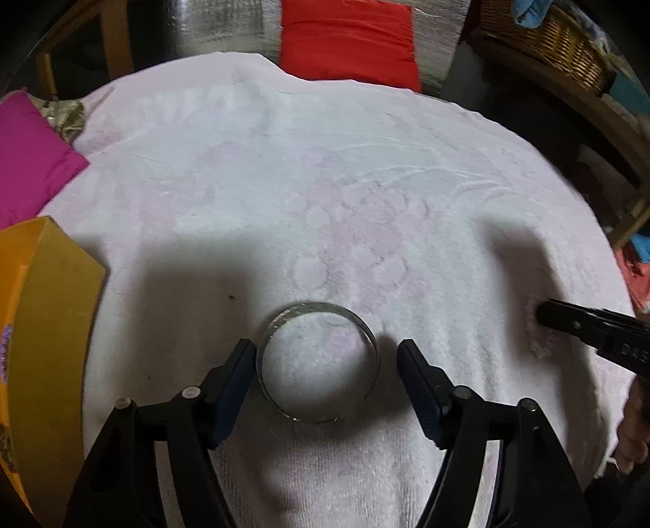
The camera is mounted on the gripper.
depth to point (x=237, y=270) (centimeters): 14
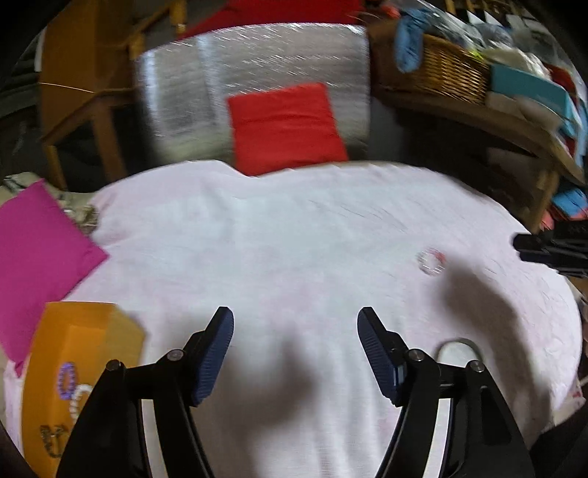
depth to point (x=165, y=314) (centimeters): 25
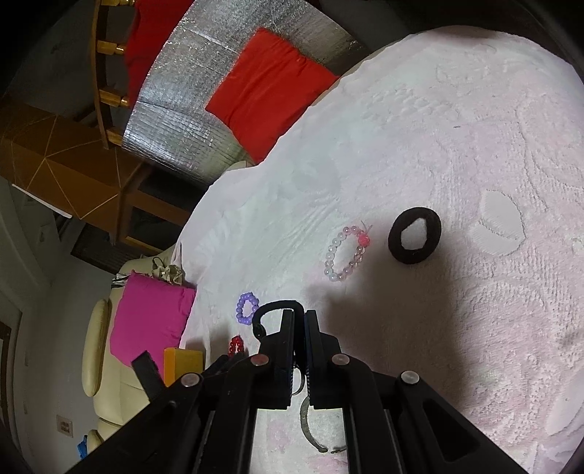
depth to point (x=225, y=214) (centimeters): 56
